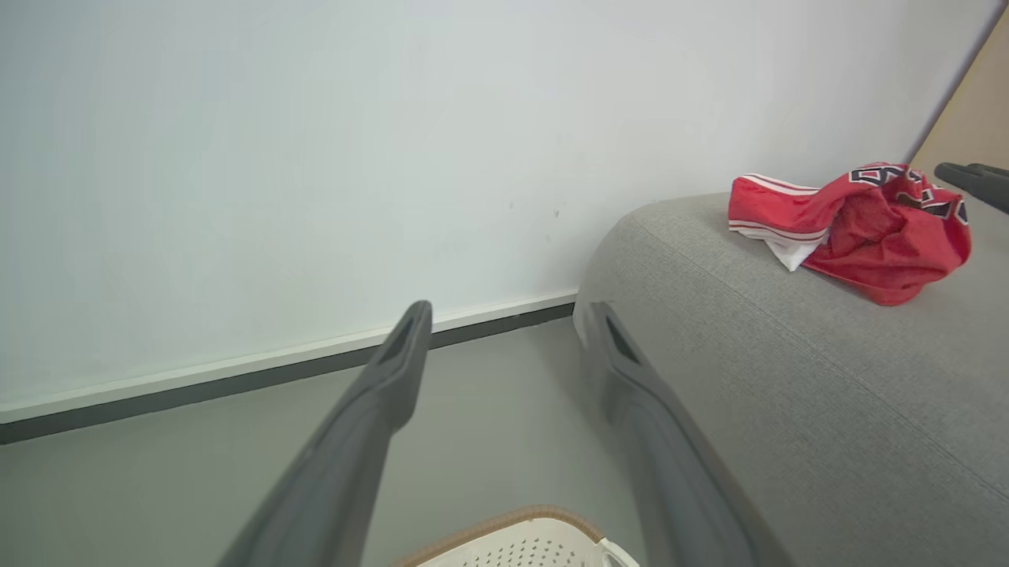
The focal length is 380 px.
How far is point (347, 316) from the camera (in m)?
0.597
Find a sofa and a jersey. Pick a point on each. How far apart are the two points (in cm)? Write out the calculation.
Sofa: at (789, 377), depth ≈ 36.6 cm
Jersey: at (851, 227), depth ≈ 37.8 cm
Difference across the image ≈ 16.9 cm
Depth difference = 37.8 - 36.6 = 1.2 cm
Straight-line distance = √(difference across the image² + depth difference²) = √(16.9² + 1.2²) = 16.9 cm
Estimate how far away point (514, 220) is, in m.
0.631
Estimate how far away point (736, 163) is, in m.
0.788
